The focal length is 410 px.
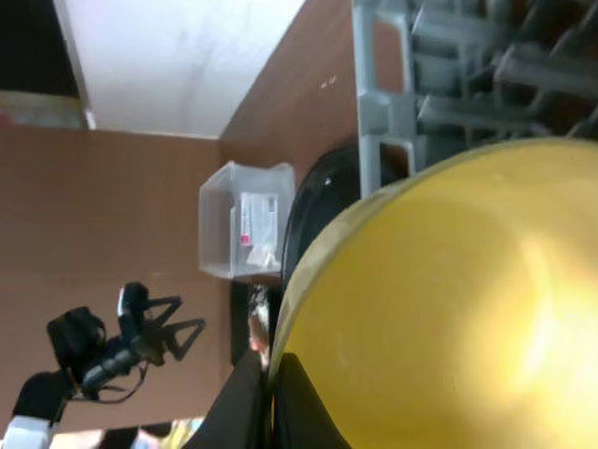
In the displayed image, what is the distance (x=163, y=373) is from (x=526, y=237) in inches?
43.44

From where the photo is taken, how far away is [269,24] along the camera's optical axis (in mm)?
699

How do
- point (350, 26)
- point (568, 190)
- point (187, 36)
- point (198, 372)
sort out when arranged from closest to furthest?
point (568, 190)
point (350, 26)
point (187, 36)
point (198, 372)

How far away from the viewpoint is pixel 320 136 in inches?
23.23

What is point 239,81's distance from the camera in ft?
2.925

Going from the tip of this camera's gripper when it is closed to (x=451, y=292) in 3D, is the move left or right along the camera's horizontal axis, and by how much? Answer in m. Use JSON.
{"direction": "right", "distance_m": 0.060}

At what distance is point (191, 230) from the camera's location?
1173mm

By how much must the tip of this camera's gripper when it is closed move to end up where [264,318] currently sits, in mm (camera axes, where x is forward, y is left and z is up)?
(664, 57, -142)

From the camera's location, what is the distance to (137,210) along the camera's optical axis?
3.659 ft

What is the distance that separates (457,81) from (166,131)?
0.984 m

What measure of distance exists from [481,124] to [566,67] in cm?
5.8

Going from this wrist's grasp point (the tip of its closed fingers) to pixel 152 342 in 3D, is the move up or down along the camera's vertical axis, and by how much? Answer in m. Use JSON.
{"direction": "down", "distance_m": 0.146}

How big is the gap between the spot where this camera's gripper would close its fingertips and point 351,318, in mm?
47

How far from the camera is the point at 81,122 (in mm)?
1040

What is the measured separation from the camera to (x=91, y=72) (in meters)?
0.811

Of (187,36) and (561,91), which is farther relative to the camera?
(187,36)

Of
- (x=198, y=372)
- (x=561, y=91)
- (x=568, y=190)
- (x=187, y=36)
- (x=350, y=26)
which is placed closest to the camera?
(x=568, y=190)

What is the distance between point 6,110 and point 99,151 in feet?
0.776

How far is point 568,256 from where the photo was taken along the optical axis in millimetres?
134

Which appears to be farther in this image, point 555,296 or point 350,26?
point 350,26

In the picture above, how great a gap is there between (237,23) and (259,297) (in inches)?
19.75

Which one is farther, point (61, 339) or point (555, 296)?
point (61, 339)

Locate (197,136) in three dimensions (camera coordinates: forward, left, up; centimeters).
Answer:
(120.2, 30.9, 26.6)

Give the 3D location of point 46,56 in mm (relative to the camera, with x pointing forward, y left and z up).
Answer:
(750, 498, 331)

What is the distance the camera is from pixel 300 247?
62.5cm

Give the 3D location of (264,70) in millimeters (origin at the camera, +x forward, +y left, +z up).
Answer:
(833, 72, 319)

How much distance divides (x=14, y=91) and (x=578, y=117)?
105.0cm
